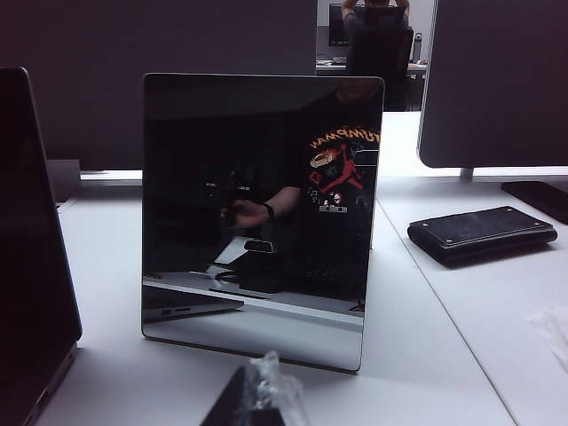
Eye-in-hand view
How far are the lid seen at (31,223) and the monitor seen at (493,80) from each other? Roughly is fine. Looks like 71 centimeters.
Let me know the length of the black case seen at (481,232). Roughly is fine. around 18 centimeters
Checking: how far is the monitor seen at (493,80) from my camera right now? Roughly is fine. The camera is 70 centimeters from the monitor seen at (493,80).
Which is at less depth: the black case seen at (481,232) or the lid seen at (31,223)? The lid is nearer.
